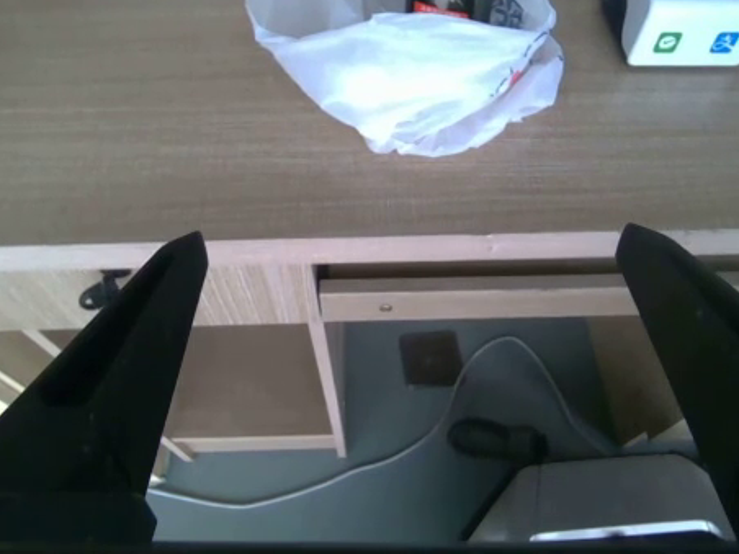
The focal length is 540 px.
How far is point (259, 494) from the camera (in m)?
0.885
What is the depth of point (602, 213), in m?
0.350
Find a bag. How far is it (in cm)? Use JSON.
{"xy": [427, 79], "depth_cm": 33.5}
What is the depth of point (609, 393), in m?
0.952
